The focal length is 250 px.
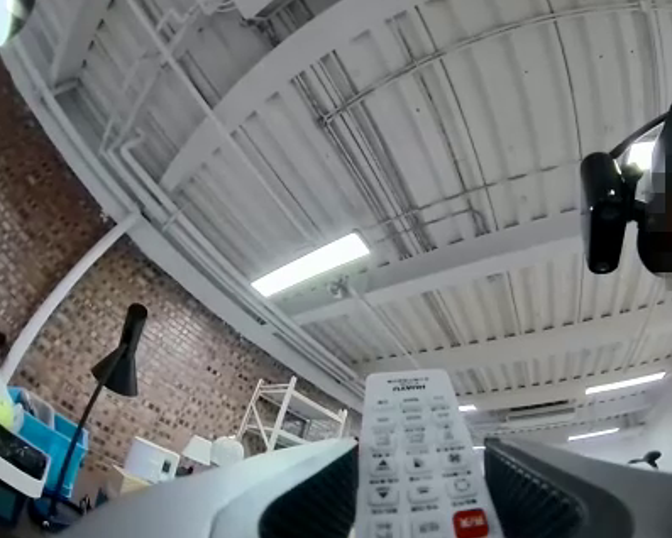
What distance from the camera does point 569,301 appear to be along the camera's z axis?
2.028m

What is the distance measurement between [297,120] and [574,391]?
5145 millimetres

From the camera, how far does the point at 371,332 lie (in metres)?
3.339

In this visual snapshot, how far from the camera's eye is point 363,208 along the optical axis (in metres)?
2.225

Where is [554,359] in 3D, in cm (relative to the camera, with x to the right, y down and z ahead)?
(308.5, 123.5, 265.2)

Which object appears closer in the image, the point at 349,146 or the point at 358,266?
the point at 349,146

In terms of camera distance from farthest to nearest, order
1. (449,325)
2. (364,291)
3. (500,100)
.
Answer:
(449,325) → (364,291) → (500,100)

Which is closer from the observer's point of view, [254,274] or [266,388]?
[266,388]

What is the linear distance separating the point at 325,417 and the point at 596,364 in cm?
415.9

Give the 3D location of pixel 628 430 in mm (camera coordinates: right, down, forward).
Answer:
(5313, 2900, 2143)

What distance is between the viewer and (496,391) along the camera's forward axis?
3.587m

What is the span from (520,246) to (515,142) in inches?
30.38

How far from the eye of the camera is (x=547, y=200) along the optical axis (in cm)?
158.7

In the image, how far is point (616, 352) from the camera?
215.4 centimetres

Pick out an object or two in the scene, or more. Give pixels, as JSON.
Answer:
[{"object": "remote control", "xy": [422, 520]}]

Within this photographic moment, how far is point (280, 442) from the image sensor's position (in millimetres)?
2607

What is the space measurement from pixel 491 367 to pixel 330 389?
2.526 meters

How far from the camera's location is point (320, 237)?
2569mm
